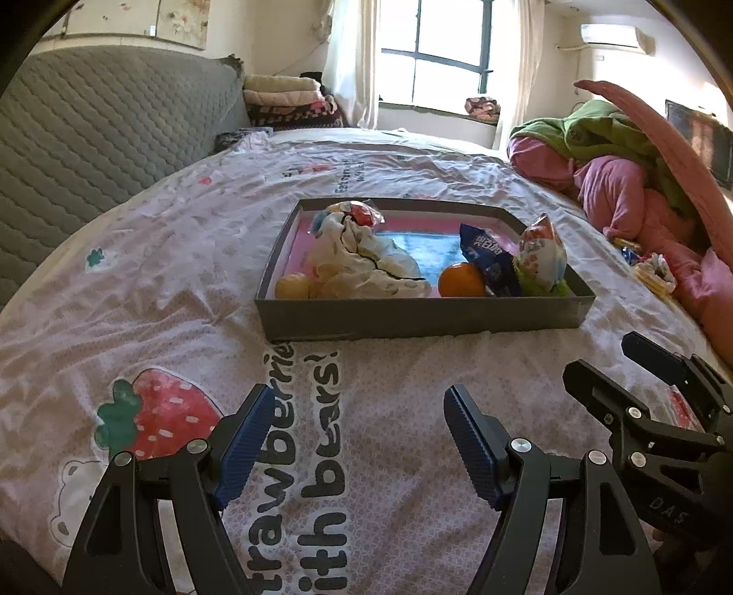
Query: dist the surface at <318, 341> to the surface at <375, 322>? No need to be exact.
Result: 4 cm
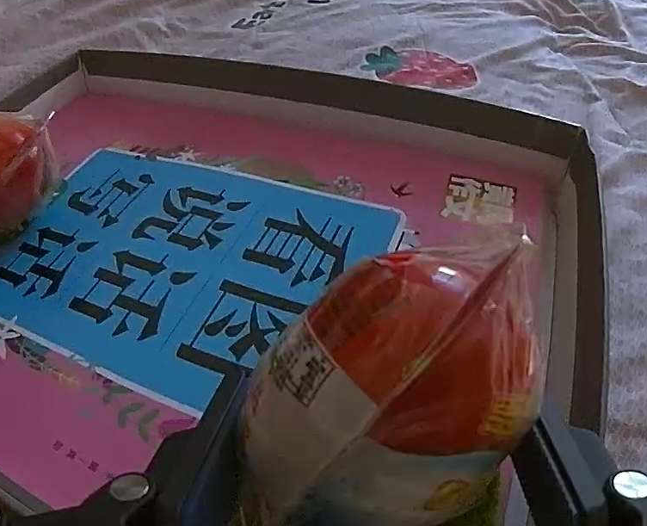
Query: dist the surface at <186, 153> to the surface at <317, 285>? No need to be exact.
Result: 11 cm
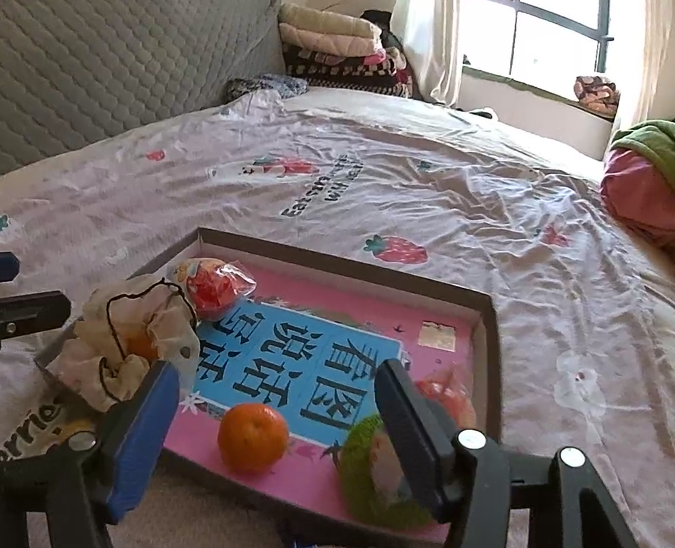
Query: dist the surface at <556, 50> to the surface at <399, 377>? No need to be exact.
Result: 364 cm
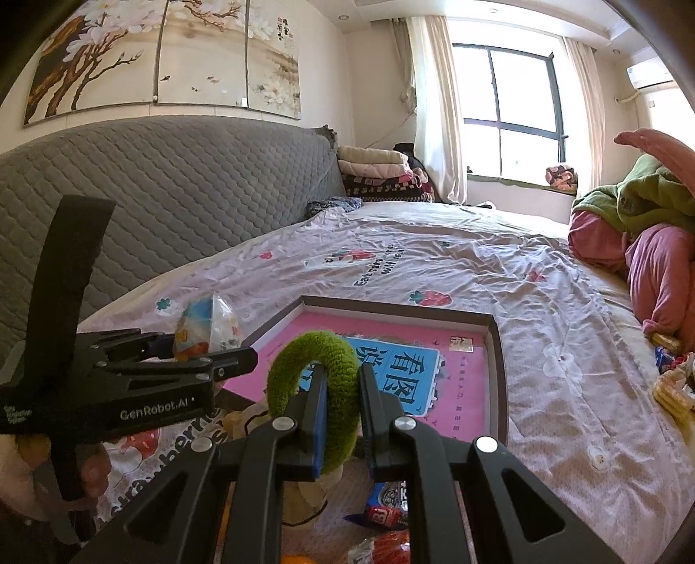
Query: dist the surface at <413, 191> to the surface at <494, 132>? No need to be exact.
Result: 198 cm
